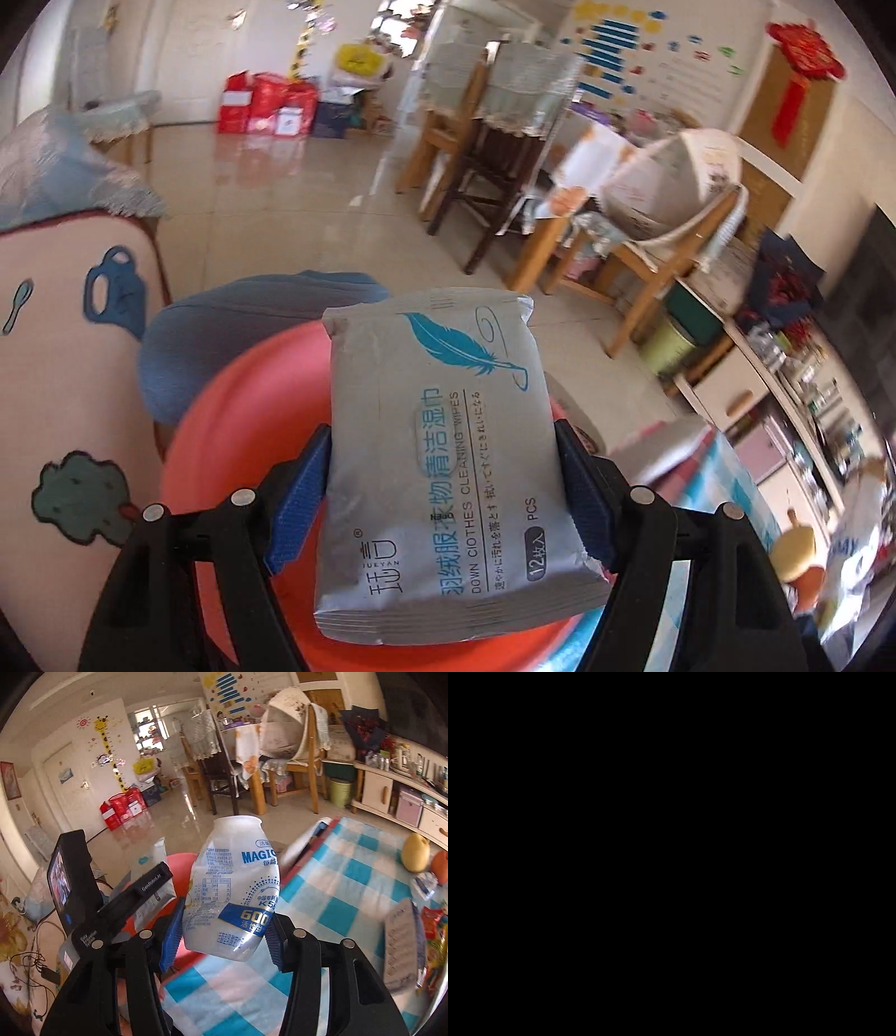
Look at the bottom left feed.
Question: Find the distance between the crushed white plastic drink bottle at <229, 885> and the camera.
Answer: 101 millimetres

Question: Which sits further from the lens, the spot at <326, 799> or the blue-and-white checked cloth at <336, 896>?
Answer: the spot at <326, 799>

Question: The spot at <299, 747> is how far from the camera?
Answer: 970 millimetres

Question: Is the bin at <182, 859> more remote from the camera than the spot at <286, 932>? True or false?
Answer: true

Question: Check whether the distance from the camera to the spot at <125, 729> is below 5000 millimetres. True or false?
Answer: true

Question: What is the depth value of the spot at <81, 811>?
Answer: 2216 millimetres

